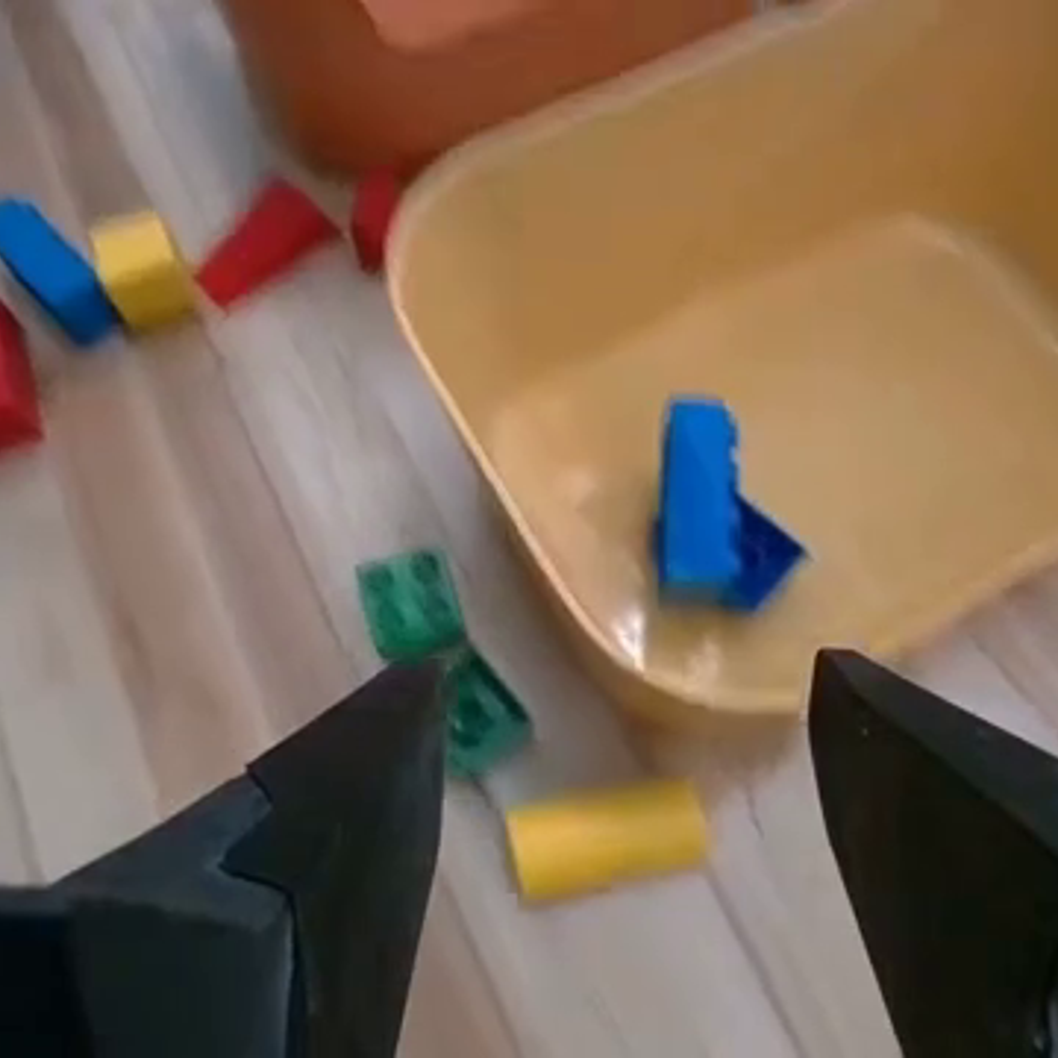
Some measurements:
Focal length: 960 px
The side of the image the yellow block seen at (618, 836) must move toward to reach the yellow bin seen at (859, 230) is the right.
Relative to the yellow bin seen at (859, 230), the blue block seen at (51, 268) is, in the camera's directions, 0.333 metres left, 0.023 metres down and 0.024 metres back.
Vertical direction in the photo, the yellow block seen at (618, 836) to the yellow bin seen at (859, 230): up.
